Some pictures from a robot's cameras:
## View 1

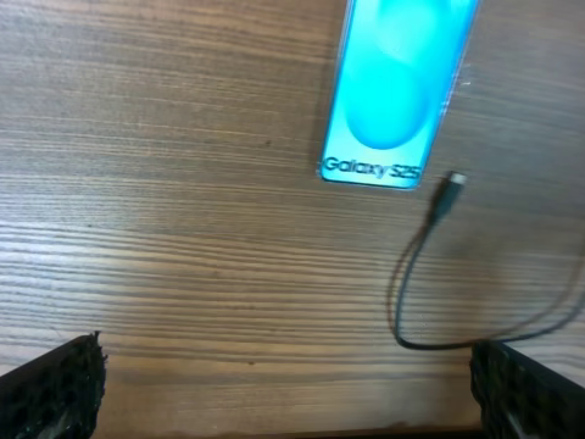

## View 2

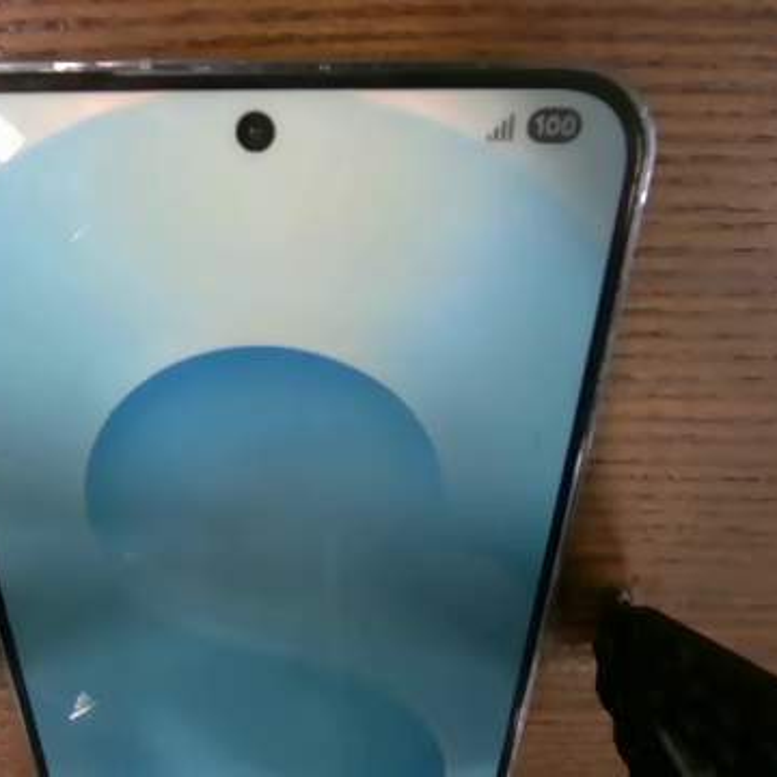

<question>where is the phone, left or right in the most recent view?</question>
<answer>left</answer>
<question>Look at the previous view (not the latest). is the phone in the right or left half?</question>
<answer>right</answer>
